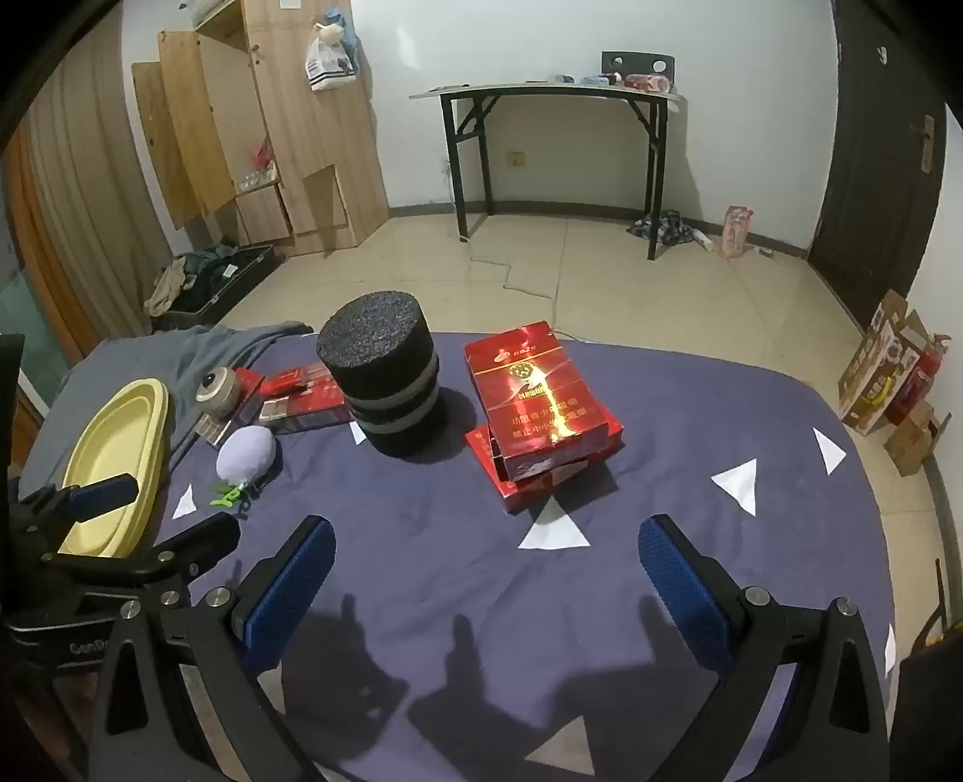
Operator: What's the actual width across the black foam cylinder, in metres? Digits only.
Robot: 0.061
Operator: How far does the purple cloth lie from the point of view of this shot, in metres? Digits only.
Robot: 0.177
Operator: How much is the width of the small red box @ (546, 419), in metres? Digits only.
Robot: 0.054
